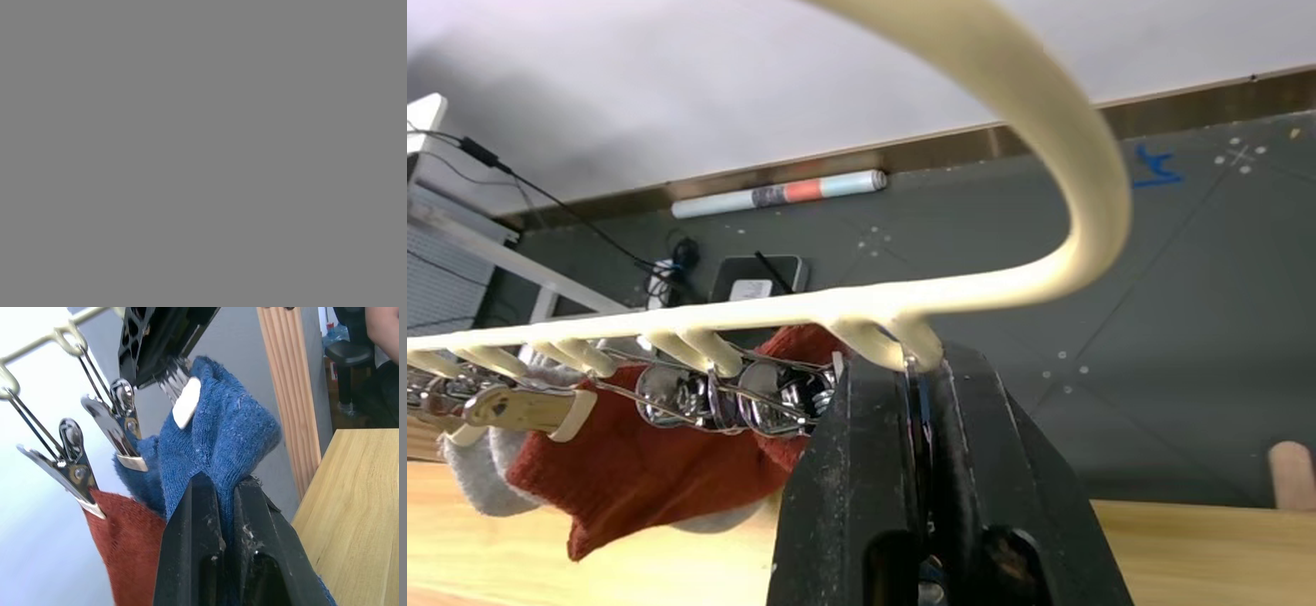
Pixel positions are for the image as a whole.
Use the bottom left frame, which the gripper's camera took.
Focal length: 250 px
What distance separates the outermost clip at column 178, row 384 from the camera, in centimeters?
The outermost clip at column 178, row 384 sits about 12.4 centimeters away.
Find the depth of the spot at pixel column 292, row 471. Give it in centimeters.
About 37.6 centimeters from the camera.
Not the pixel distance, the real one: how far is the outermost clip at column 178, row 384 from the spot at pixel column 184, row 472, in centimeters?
Roughly 4.8 centimeters.
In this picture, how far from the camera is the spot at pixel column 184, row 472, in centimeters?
The spot at pixel column 184, row 472 sits about 10.3 centimeters away.
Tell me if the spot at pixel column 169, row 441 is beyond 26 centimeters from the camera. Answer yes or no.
No.
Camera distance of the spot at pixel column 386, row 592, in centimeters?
Looks like 19.7 centimeters.
